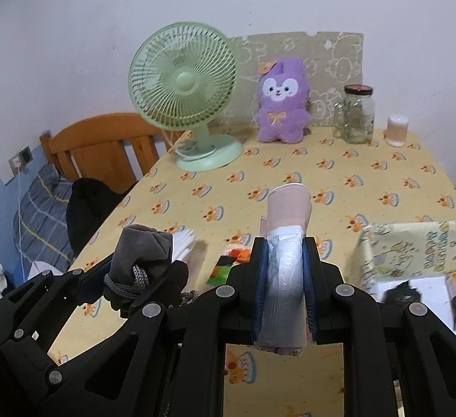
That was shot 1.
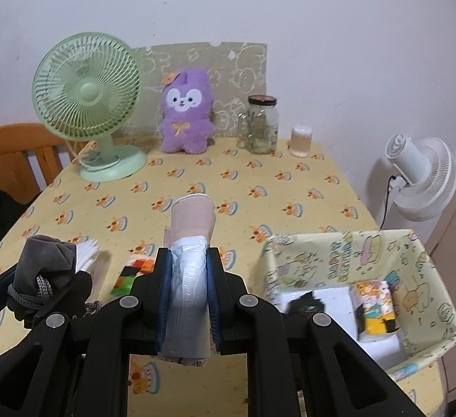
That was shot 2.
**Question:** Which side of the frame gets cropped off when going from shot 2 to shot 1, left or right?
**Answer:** right

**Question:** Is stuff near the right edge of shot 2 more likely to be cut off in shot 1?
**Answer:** yes

